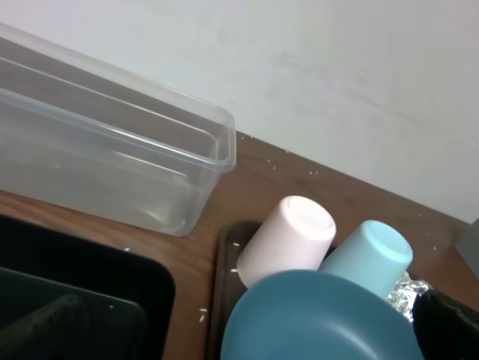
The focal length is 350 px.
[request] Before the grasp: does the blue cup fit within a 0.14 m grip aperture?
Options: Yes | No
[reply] Yes
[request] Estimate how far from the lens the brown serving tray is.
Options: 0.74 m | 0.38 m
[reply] 0.38 m
